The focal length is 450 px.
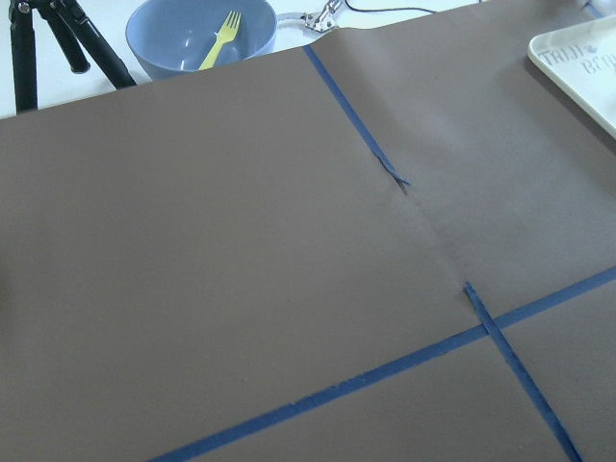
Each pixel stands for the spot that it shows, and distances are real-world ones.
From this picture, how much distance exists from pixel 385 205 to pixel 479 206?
9.0 cm

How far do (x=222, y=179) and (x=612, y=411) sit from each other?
1.224 feet

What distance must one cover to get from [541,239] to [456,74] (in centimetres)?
23.3

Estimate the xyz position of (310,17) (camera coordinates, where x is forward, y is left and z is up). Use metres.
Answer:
(0.752, -0.003, 0.363)

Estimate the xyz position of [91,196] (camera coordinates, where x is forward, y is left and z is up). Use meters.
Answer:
(0.421, 0.204, 0.035)

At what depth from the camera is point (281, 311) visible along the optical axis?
1.190ft

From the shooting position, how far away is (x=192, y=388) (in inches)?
12.93

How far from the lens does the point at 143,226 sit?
404 millimetres

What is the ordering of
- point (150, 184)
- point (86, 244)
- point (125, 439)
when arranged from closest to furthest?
point (125, 439) → point (86, 244) → point (150, 184)

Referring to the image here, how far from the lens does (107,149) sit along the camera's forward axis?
0.45m

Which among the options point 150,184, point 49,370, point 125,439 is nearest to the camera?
point 125,439

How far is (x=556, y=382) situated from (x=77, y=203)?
1.421ft

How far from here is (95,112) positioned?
1.585 feet

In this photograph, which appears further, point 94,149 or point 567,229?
point 94,149

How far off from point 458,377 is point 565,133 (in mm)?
307

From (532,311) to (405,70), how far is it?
0.31 metres

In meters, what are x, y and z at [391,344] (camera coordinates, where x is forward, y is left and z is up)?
(0.349, -0.065, -0.086)

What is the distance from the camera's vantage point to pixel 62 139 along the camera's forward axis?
460 mm

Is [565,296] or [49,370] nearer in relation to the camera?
[49,370]

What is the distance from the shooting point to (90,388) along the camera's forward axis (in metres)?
0.33

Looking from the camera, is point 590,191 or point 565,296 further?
point 590,191

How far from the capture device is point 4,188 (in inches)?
16.72

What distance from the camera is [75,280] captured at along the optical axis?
37.4cm
